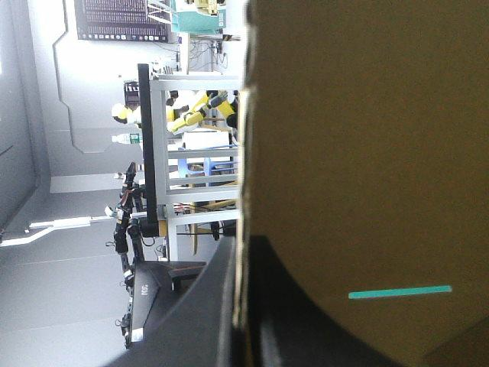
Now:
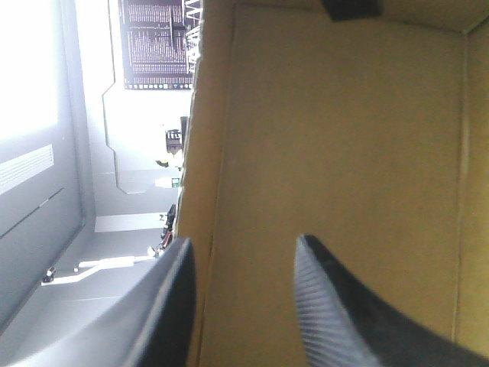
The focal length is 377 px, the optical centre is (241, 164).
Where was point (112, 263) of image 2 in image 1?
[67, 223]
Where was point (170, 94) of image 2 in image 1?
[128, 45]
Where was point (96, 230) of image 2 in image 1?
[51, 191]
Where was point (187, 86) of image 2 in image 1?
[147, 37]
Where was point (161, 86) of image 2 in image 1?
[118, 37]
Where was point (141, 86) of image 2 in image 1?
[96, 36]
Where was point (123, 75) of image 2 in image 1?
[76, 23]
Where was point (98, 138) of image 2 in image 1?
[49, 93]
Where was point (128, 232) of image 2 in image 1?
[87, 193]
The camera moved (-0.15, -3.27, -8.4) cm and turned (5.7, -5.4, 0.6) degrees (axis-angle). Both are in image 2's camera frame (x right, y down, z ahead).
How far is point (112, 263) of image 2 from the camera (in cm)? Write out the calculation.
Same point in image 1: (67, 223)
Lens distortion: small
Without the rotation = (67, 223) rotated by (-5.7, 5.4, -0.6) degrees = (106, 261)
Shift in x = 106 - 112 = -6 px, too small to triangulate
Depth by eye ≈ 239.3 cm
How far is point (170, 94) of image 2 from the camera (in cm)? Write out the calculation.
Same point in image 1: (128, 45)
Lens distortion: small
Without the rotation = (128, 45) rotated by (-5.7, 5.4, -0.6) degrees = (167, 88)
Shift in y = 88 - 94 = -6 px, too small to triangulate
Depth by eye ≈ 512.8 cm
